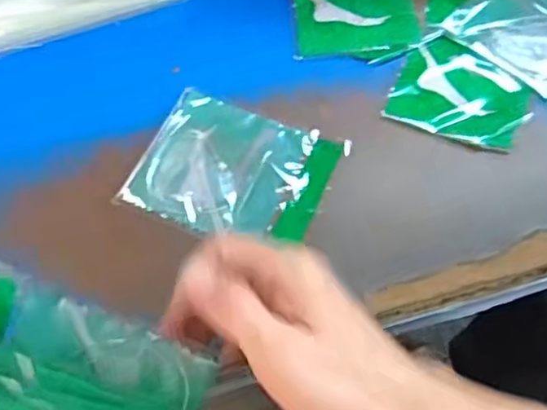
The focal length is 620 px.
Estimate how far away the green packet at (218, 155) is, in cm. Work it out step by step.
Edges: (149, 145), (320, 202)
Real size ≈ 13.2 cm
Apparent size = sqrt((320 - 149)^2 + (202 - 145)^2) = 180 px
Distance = focal length * real size / apparent size = 620 * 13.2 / 180 = 45.5 cm
